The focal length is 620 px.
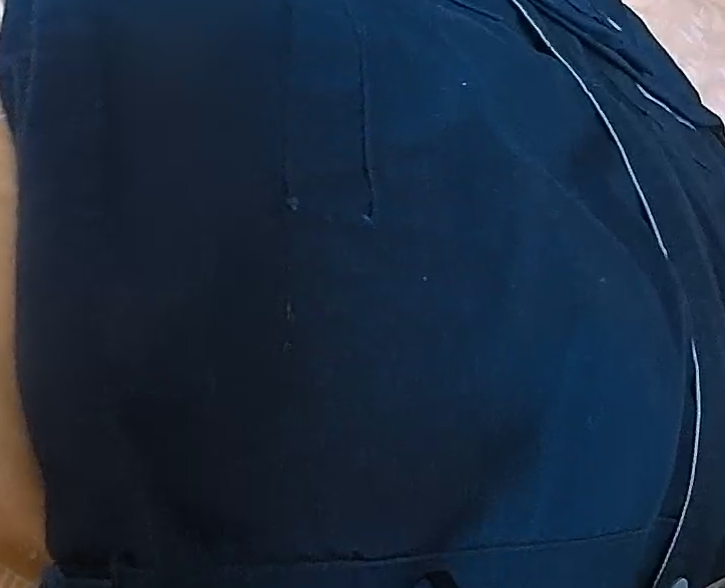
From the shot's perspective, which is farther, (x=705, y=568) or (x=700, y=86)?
(x=700, y=86)

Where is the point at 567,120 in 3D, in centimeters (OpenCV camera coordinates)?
(9.3, -7.9, 25.8)

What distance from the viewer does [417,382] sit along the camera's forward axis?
0.437ft

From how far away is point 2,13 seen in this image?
0.134 meters

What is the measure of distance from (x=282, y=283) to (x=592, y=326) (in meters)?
0.105

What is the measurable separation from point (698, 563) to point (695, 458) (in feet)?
0.139

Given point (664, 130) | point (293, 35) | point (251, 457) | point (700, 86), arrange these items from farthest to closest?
point (700, 86) → point (664, 130) → point (293, 35) → point (251, 457)

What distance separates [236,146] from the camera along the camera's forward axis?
136 millimetres

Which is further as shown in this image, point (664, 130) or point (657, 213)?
point (664, 130)

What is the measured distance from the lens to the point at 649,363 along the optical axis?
0.193 metres

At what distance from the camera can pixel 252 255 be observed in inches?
4.86

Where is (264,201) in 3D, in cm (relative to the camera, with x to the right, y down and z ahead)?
(-2.0, -2.0, 13.2)

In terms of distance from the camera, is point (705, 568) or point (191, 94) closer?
point (191, 94)

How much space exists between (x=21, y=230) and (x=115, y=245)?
0.018 m

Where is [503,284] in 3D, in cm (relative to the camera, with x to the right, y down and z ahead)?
(3.8, -0.4, 16.4)

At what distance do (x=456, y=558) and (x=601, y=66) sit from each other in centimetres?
36.1

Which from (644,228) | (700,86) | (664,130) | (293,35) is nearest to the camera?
(293,35)

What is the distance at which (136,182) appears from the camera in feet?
0.386

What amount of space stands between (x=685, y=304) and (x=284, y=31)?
18.5 centimetres

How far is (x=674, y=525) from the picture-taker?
194 millimetres

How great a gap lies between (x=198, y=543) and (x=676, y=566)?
0.188 metres

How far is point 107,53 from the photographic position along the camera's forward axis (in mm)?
134

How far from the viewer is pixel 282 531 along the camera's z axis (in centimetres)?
10.3
